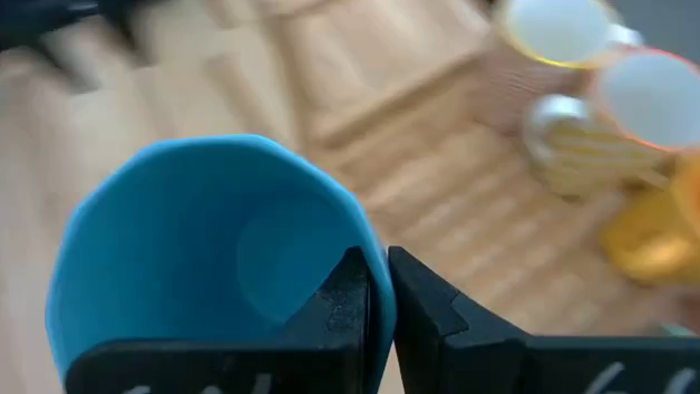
what is the distance from camera to pixel <562, 305> minus the distance to the blue mug at pixel <203, 252>
Use cm. Subtracting the depth of the blue mug at pixel <203, 252> from that of pixel <562, 305> gives 15.8 cm.
What's the depth to pixel <333, 79>, in cm? The range from the camera to pixel <333, 79> is 38.5 cm.
does pixel <47, 26> sit closer to the lens than pixel <652, 152> does Nope
Looking at this photo, is pixel <398, 215> or pixel <418, 67> farther from where the picture was taken? Of the pair pixel <398, 215> and pixel <418, 67>, the one farther out is pixel <418, 67>.
